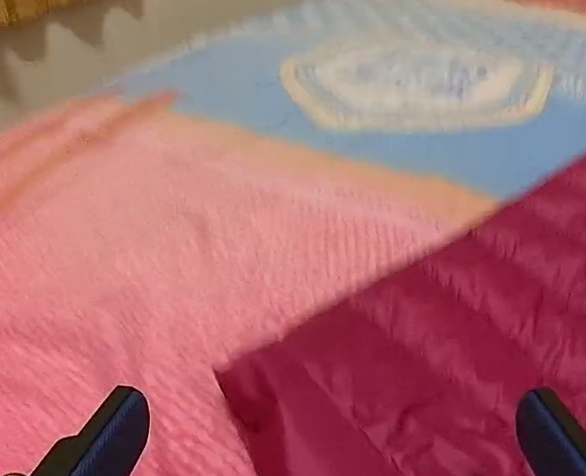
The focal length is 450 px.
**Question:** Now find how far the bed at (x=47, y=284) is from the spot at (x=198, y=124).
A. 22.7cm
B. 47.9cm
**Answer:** A

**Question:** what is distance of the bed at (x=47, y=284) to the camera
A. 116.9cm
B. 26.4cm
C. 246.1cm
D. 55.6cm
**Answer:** B

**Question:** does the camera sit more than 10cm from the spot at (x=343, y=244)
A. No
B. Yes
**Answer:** B

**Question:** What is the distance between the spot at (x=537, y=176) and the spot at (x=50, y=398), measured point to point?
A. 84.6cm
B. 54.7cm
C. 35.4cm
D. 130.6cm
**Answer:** C

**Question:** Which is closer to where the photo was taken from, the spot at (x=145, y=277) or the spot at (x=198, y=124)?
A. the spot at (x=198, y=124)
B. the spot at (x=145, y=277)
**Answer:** B

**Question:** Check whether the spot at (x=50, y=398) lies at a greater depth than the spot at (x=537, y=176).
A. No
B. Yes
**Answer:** A

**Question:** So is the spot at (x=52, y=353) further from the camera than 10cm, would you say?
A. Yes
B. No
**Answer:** A

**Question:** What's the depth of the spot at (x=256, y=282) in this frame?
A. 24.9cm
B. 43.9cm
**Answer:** A

